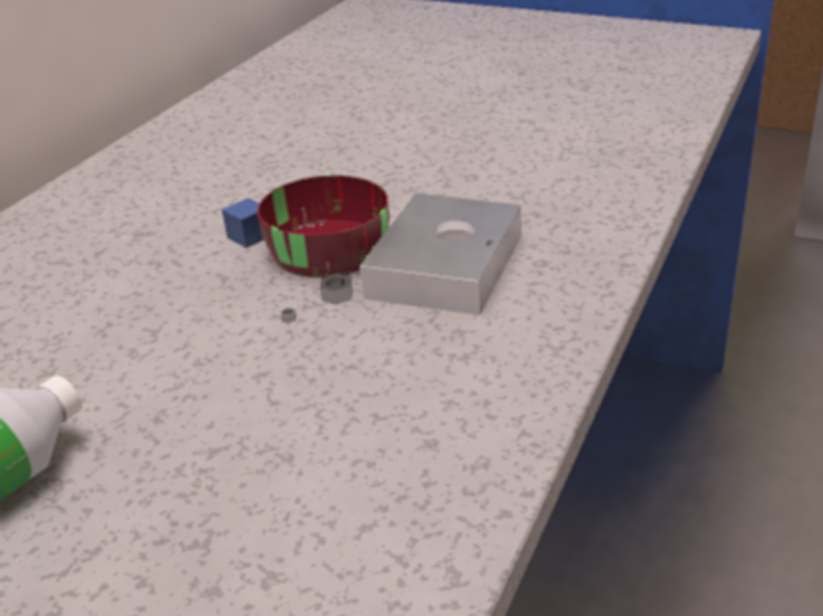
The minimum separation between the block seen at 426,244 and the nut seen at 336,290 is 10 mm.
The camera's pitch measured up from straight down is 57 deg.
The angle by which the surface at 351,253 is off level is 82 deg.
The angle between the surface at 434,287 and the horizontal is 90 deg.
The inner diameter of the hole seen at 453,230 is 37 mm.
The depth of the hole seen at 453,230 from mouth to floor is 8 mm.
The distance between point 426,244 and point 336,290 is 88 mm.
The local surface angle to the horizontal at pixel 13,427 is 50 deg.
